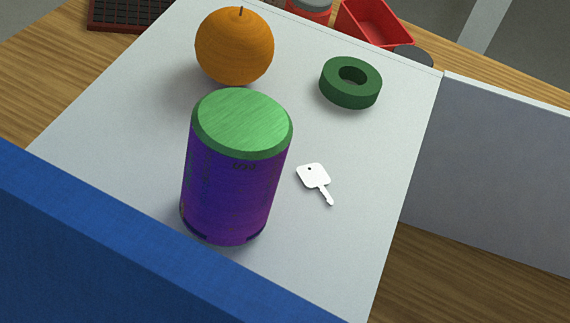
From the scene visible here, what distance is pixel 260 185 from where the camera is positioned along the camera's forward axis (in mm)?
456

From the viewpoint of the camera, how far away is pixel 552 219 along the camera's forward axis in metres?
0.840

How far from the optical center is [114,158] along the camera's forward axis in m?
0.546

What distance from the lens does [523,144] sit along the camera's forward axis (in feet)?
2.528

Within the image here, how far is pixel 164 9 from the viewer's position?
1.130m

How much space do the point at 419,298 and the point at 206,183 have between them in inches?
18.66

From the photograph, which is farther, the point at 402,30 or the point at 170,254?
the point at 402,30

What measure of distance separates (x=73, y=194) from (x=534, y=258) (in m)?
0.797

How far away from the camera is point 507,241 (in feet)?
2.911

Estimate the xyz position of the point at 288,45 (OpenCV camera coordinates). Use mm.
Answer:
(3, -131, 712)

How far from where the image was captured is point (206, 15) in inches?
28.34

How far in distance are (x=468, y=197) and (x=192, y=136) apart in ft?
1.694

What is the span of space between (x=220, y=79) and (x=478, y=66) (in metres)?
0.779

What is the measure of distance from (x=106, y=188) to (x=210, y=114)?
0.437ft

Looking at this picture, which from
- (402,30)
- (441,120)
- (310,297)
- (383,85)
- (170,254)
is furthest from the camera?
(402,30)

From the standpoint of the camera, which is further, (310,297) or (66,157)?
(66,157)

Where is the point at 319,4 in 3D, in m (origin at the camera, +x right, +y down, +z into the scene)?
(0.058, -0.265, 1.066)

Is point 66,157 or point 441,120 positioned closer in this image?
point 66,157

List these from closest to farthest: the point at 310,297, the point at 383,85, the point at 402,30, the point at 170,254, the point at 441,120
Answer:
1. the point at 170,254
2. the point at 310,297
3. the point at 383,85
4. the point at 441,120
5. the point at 402,30

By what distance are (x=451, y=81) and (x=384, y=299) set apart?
29.2 cm

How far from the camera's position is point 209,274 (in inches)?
8.99

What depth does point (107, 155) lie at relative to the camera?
0.547 m

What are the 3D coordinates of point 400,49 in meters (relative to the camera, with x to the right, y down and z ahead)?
(0.176, -0.170, 0.959)
